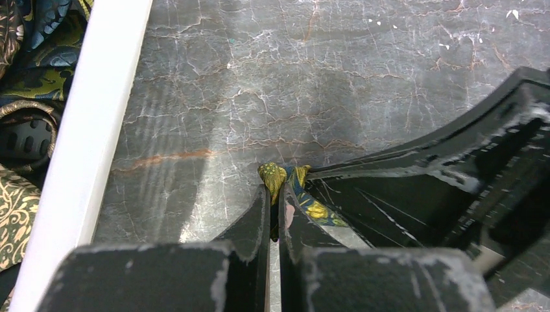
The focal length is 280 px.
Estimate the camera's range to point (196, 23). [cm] 19.8 cm.
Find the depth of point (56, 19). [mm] 141 mm.
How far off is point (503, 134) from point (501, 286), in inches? 2.2 in.
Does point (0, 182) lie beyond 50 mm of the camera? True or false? True.
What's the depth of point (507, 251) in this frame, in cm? 10.1 cm.
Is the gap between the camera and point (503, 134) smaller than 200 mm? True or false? True.
